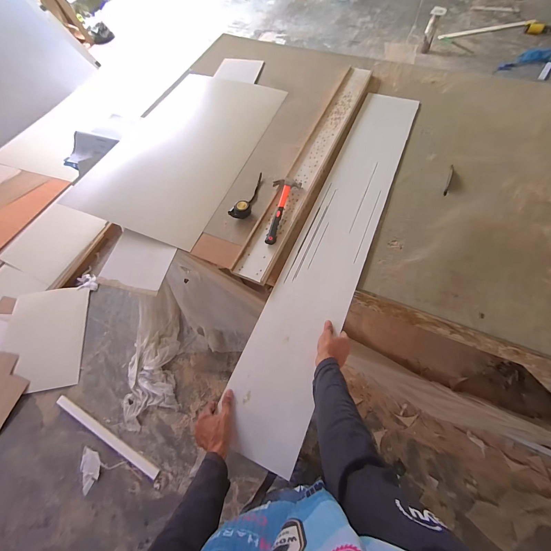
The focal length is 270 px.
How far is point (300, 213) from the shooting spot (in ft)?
2.932

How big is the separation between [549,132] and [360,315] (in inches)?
38.39

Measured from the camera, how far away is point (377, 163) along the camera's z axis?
0.972m

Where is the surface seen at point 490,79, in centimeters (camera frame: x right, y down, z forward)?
(88.1, -80.4, 111.2)

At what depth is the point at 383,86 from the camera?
116.9 centimetres

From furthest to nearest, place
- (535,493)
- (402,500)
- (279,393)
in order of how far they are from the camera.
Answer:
(535,493), (279,393), (402,500)

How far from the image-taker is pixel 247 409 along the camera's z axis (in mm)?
651

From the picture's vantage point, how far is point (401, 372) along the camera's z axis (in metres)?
1.268

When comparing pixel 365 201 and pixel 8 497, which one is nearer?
pixel 365 201

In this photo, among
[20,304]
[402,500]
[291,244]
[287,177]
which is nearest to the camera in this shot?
[402,500]

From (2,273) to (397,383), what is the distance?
7.681ft

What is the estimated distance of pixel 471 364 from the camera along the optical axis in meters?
1.283

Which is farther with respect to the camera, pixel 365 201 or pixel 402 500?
pixel 365 201

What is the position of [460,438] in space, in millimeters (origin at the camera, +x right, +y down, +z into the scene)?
(814, 716, 1194)

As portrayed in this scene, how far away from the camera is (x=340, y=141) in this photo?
40.62 inches

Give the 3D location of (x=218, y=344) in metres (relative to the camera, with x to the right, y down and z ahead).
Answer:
(-0.314, 0.385, 1.502)

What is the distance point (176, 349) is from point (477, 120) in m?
1.716

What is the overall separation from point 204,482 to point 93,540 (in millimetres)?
1157

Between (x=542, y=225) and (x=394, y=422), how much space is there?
3.184 feet

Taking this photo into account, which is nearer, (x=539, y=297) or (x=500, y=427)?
(x=539, y=297)

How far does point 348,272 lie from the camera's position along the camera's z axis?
2.595 feet

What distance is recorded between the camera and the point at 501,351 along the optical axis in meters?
0.763

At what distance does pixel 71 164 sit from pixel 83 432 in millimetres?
1220
